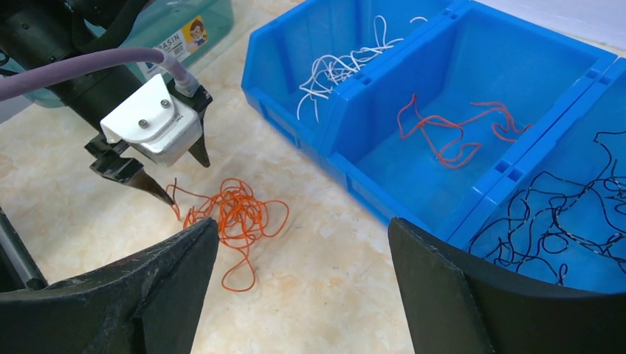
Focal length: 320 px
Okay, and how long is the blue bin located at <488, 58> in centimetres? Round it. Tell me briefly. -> My estimate is 25 cm.
